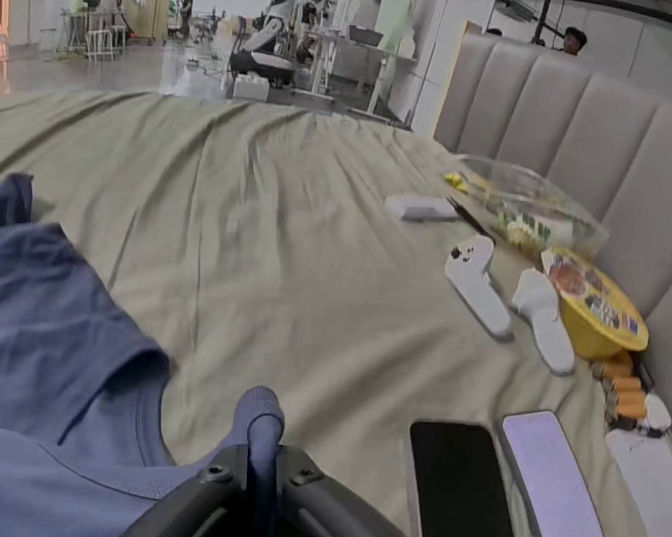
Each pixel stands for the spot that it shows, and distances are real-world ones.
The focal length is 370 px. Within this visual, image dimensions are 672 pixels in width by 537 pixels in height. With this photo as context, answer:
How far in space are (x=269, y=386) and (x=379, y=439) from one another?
86 millimetres

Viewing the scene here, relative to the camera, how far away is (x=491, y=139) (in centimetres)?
78.6

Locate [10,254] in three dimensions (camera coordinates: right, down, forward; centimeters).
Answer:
(-28.0, -1.8, 23.2)

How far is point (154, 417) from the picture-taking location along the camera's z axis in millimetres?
194

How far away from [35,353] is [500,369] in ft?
1.296

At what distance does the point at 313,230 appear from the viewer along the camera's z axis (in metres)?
0.425

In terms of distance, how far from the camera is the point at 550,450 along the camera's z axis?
26.0cm

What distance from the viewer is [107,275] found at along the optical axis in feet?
0.893

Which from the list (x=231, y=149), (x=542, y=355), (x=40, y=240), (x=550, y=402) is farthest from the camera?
(x=231, y=149)

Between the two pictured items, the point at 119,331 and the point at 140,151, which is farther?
the point at 140,151

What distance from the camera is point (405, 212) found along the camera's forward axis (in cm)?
52.0

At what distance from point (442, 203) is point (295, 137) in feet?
1.056

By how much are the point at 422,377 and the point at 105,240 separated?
318 millimetres

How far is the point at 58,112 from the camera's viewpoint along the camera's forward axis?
0.574 m

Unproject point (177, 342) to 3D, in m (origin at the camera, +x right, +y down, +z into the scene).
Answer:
(-0.114, 0.053, 0.245)

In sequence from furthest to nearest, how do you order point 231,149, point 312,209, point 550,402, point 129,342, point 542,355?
point 231,149, point 312,209, point 542,355, point 550,402, point 129,342

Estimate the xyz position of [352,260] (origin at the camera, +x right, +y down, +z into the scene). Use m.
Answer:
(0.018, -0.008, 0.399)

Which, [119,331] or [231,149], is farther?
[231,149]

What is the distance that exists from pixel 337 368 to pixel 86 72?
16.241 feet

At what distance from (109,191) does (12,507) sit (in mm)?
365

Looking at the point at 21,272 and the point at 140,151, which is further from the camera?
the point at 140,151

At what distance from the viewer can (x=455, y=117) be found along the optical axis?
3.036 feet

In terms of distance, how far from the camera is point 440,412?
0.268 metres
